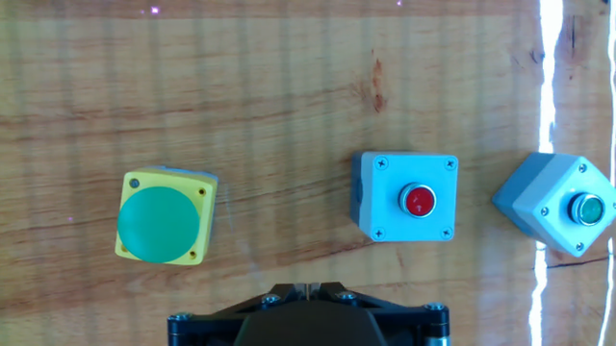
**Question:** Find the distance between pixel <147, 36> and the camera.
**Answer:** 404 mm

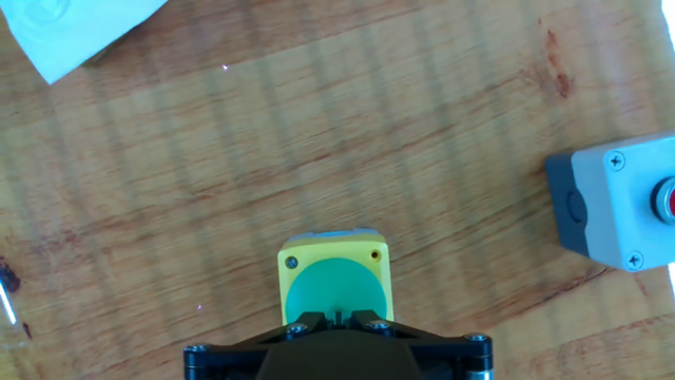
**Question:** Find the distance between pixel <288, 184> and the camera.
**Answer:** 362 mm

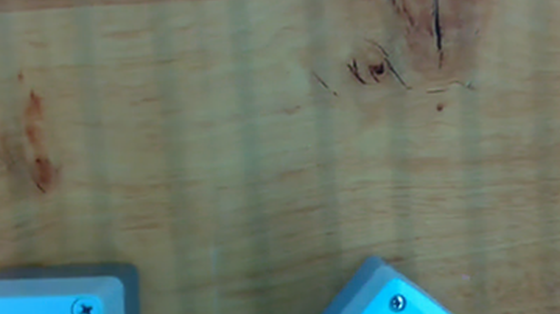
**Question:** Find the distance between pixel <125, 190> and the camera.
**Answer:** 379 mm

